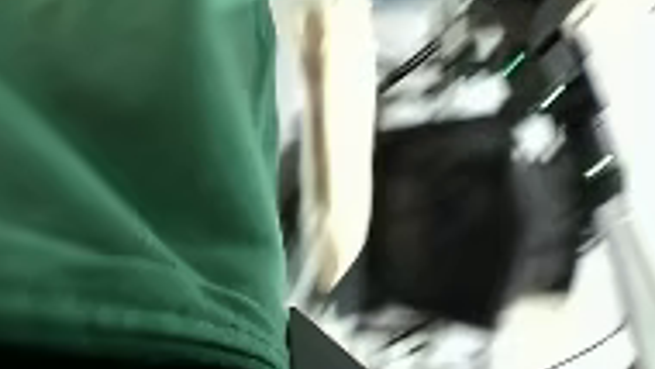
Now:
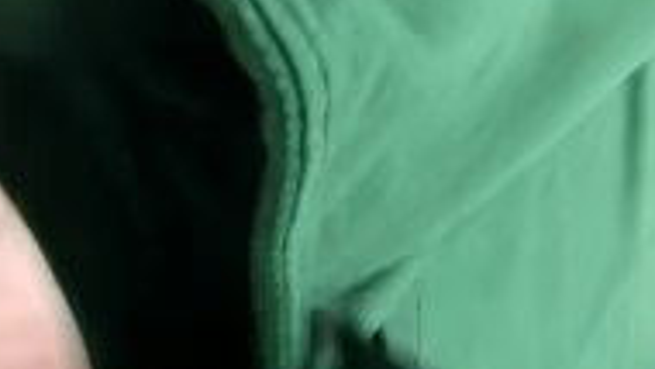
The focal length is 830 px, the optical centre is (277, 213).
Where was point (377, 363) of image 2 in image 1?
on the gripper
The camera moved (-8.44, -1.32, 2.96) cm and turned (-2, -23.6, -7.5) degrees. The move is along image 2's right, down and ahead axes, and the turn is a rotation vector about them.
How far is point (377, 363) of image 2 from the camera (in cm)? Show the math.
In image 1: it moves with the camera, so can't triangulate
Depth ≈ 14.1 cm
